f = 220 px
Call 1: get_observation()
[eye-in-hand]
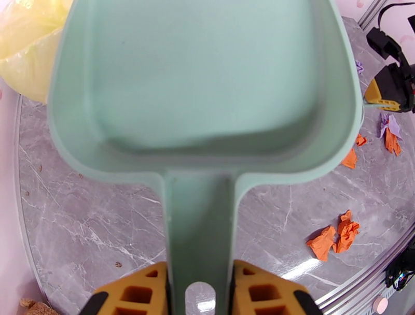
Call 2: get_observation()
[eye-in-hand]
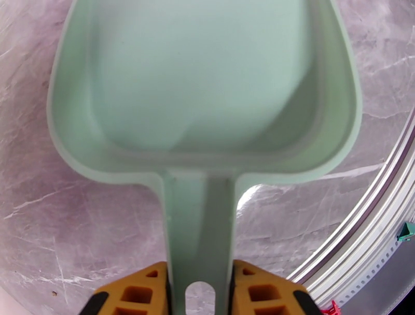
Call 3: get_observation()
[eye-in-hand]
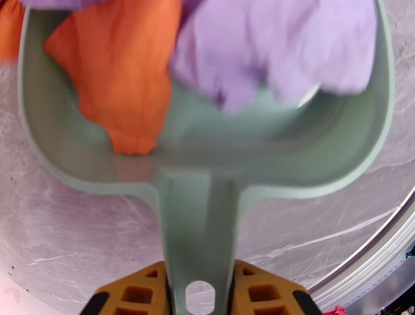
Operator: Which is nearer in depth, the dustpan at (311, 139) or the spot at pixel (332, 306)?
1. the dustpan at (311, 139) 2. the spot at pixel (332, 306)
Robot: 1
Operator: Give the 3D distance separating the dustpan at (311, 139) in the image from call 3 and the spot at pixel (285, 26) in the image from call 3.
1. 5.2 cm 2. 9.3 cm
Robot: 1
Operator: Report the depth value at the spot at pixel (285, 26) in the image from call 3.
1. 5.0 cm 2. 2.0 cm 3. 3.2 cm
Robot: 1
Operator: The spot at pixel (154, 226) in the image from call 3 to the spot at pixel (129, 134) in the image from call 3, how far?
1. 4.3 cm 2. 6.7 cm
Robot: 2
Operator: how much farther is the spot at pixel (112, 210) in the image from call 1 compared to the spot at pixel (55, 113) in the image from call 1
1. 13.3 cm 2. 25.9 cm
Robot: 2
